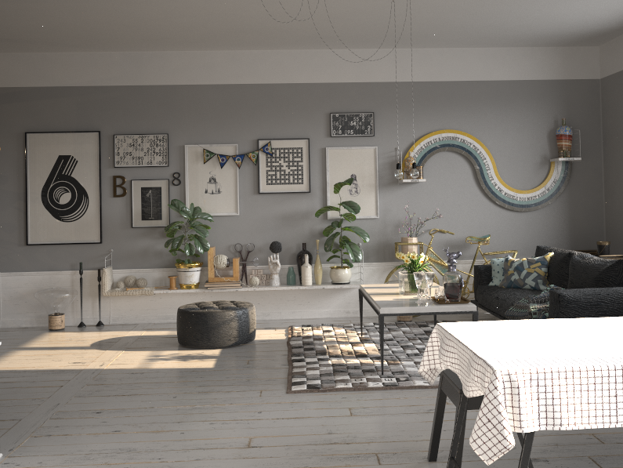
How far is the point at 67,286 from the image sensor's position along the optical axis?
769cm

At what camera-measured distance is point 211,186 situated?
25.2ft

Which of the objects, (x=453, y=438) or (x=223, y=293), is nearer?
(x=453, y=438)

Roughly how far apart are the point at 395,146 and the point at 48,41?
152 inches

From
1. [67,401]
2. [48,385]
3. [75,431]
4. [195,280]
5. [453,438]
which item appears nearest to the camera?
[453,438]

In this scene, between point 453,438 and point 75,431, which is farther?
point 75,431

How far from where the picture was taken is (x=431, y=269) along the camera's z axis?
7.61 meters

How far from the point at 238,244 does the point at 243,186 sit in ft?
2.12

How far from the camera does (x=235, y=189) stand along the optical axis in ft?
25.2

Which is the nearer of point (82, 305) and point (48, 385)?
point (48, 385)

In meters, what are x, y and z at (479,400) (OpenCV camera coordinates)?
(0.74, 0.73, 3.09)

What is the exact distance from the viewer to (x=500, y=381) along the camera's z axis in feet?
6.76

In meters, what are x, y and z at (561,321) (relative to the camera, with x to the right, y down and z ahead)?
(1.01, 0.35, 2.82)

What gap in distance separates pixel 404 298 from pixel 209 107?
11.2ft

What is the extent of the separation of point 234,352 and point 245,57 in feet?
11.0

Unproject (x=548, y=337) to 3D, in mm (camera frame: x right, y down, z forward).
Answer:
(857, 372, 2520)

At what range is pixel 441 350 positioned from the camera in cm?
266

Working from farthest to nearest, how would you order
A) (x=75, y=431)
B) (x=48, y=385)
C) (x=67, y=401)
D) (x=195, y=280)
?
(x=195, y=280) > (x=48, y=385) > (x=67, y=401) > (x=75, y=431)

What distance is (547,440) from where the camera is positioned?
3.75 meters

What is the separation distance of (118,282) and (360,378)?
140 inches

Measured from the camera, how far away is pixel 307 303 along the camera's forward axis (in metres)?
7.79

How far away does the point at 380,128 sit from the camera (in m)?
7.73

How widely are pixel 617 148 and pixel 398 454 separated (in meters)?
5.25
